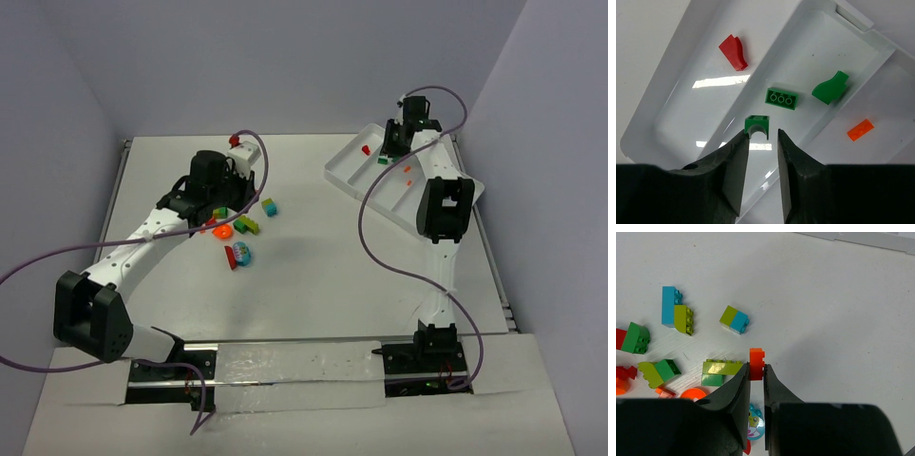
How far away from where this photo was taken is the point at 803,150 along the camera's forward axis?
0.203 m

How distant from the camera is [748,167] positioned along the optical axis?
22.6 cm

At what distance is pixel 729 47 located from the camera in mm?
185

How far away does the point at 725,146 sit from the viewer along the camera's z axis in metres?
0.105

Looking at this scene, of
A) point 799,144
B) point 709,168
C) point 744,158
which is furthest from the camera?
point 799,144

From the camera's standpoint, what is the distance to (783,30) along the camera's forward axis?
0.510 ft

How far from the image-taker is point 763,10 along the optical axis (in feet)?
0.590

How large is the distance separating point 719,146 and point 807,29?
0.168 m

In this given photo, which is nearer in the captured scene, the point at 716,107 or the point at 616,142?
the point at 716,107

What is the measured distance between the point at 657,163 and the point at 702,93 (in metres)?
0.112

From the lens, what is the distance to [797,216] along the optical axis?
0.060 m

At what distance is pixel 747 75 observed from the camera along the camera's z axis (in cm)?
20.1

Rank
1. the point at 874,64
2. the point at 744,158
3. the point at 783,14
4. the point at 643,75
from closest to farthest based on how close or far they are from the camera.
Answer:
the point at 744,158 → the point at 874,64 → the point at 783,14 → the point at 643,75

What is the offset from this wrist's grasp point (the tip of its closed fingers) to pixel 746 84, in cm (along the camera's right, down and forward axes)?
(-1.7, -4.5, 3.6)

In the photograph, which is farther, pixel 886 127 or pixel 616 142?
pixel 616 142

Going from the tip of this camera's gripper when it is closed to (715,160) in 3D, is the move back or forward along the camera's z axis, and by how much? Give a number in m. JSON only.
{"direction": "back", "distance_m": 0.065}

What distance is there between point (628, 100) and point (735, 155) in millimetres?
243

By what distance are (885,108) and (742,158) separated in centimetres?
14.5

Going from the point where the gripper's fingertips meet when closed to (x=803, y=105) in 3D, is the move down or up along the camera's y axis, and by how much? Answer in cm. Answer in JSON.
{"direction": "up", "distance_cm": 2.4}

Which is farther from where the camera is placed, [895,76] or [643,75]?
[643,75]

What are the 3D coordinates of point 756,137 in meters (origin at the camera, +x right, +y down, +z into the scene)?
(-0.015, 0.031, 0.214)

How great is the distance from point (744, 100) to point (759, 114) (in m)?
0.023

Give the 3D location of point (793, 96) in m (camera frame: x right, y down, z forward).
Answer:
(0.025, -0.015, 0.187)

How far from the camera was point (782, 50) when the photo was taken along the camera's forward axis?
0.601ft

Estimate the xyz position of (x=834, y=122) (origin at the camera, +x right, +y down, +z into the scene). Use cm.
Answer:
(6.8, 1.2, 18.8)

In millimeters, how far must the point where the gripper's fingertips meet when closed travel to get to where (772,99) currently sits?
48

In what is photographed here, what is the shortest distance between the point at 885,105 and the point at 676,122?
0.243 metres
